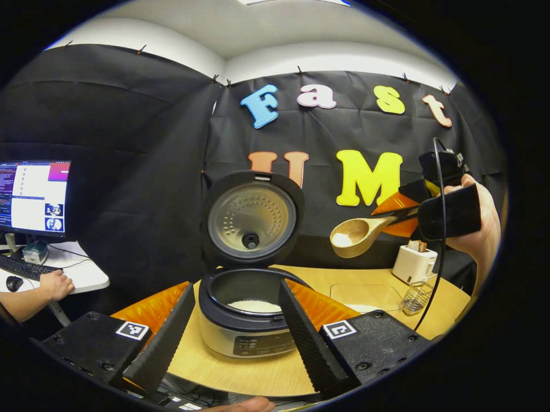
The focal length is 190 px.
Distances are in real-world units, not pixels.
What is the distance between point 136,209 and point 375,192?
1112mm

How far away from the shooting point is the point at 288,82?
0.89 metres

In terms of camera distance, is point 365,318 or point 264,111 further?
point 264,111

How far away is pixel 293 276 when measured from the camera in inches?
14.45

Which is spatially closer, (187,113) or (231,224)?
(231,224)

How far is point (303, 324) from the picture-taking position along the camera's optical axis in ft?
0.27

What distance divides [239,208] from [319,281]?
506 millimetres

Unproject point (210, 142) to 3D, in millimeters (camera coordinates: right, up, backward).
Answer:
(-360, 427, -948)

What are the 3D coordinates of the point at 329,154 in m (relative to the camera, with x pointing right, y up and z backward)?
(0.268, 0.274, -0.818)

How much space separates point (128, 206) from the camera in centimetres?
63.8

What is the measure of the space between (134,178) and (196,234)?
0.48m

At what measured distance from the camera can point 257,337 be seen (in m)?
0.18

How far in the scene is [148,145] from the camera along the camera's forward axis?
68.1 cm

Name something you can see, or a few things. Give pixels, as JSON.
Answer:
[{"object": "cooker", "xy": [247, 309]}, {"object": "counter", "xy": [242, 372]}, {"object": "spoon", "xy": [356, 234]}]

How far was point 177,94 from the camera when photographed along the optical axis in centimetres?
74.1

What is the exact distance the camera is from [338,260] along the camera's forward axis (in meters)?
0.81

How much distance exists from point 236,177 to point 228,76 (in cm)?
127.8

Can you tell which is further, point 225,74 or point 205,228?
point 225,74
